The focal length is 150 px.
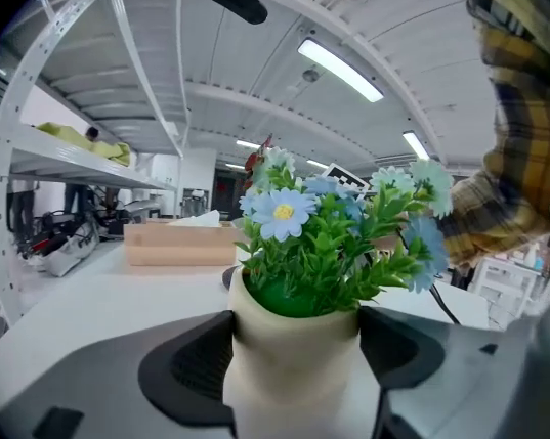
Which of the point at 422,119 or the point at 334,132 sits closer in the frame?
the point at 422,119

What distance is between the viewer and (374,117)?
7.649 ft

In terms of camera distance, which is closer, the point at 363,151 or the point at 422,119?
the point at 422,119

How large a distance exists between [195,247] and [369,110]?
330.8 centimetres

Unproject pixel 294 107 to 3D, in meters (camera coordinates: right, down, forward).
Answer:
(0.322, -2.206, 2.728)

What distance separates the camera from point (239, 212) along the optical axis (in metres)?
1.998

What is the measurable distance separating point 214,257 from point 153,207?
4.840 feet

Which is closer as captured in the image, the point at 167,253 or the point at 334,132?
the point at 167,253

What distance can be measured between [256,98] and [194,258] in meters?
3.219

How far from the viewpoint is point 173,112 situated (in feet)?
4.726

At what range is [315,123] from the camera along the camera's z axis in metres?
3.073

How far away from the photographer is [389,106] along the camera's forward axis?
6.250 ft

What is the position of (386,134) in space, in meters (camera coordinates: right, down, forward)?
(2.370, -1.957, 2.703)

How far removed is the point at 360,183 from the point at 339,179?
0.031 m

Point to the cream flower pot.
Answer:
(292, 334)

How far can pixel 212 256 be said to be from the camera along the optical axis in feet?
1.015

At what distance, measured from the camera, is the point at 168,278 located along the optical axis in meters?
0.232

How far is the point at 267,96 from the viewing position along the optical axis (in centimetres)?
249.0
